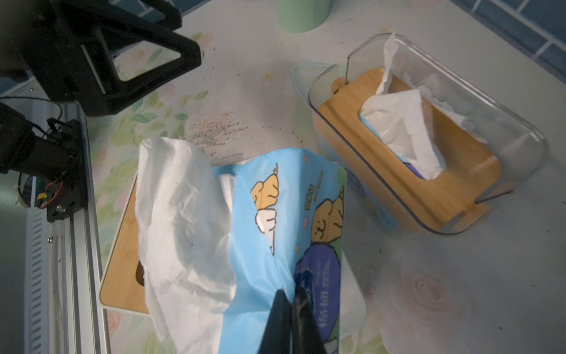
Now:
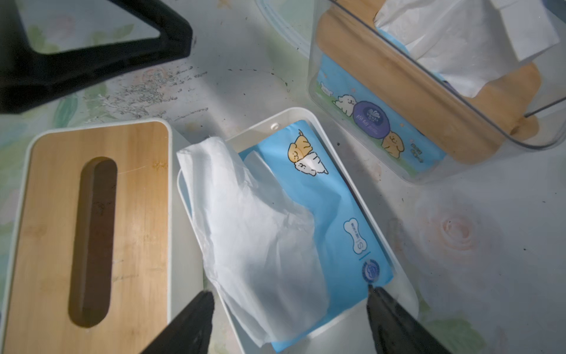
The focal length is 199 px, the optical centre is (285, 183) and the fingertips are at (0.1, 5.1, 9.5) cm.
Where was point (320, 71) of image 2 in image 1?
[319, 141]
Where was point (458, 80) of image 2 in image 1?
[418, 164]
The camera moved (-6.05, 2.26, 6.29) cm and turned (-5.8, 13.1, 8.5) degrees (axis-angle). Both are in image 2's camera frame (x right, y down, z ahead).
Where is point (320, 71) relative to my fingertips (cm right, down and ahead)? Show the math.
Match in image 1: (319, 141)
Lens distortion: small
With the camera's turn undone = (319, 141) rotated by (5.8, -13.1, -8.5) degrees = (265, 119)
Shift in x = 265 - 320 = -55 px
Pixels from centre = 265 - 285 = -20 px
Depth = (focal length * move right - pixels from centre * move ahead) / shift = (199 * (-6.05) - (-20) * 6.29) / (-55) = (-1203.95 - (-125.8)) / (-55) = -1078.15 / (-55) = 19.6 cm
Right of the camera: about 3.5 cm
Down from the camera: about -10.3 cm
Offset = (right, down, depth) - fingertips = (3.5, -10.3, 19.6) - (0.1, 5.1, 9.5) = (3.4, -15.4, 10.1) cm
Would the fingertips close on that exact spot? no
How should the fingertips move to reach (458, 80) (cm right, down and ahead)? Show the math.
Match in image 1: (418, 164)
Lens distortion: small
With the camera's turn undone = (418, 164) rotated by (5.8, -13.1, -8.5) degrees = (357, 132)
Shift in x = 357 - 458 = -101 px
Pixels from centre = 357 - 285 = 72 px
Depth = (focal length * move right - pixels from centre * move ahead) / shift = (199 * (-6.05) - 72 * 6.29) / (-101) = (-1203.95 - 452.88) / (-101) = -1656.83 / (-101) = 16.4 cm
Right of the camera: about 14.3 cm
Down from the camera: about -7.9 cm
Offset = (right, down, depth) - fingertips = (14.3, -7.9, 16.4) - (0.1, 5.1, 9.5) = (14.2, -13.0, 6.9) cm
Would the fingertips close on that exact spot? no
